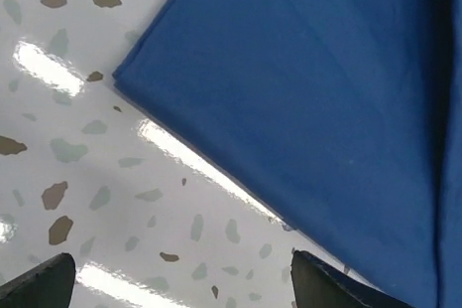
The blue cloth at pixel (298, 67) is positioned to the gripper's right.
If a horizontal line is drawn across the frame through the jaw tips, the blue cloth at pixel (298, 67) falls above it.
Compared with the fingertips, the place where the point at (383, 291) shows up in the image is lower.
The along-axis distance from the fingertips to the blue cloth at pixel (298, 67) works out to 0.170 m.
